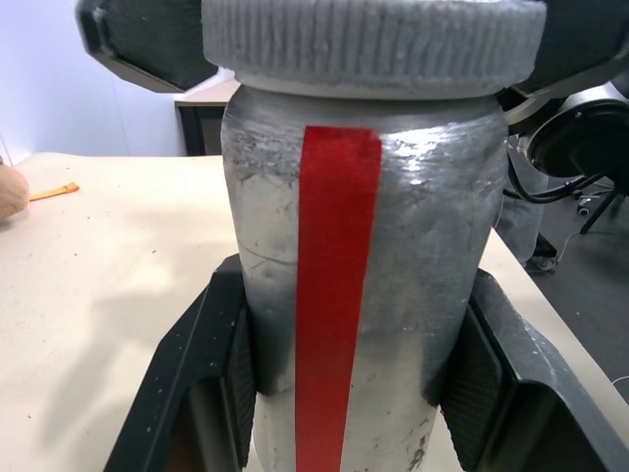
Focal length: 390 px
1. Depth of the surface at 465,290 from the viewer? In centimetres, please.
Approx. 6 centimetres
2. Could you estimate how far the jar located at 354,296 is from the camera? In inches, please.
Approx. 2 inches
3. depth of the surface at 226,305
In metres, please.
Approx. 0.07 metres
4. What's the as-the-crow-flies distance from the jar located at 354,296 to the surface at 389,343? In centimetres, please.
Approx. 1 centimetre
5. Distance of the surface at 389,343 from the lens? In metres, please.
Approx. 0.06 metres
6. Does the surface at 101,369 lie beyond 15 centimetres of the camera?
Yes
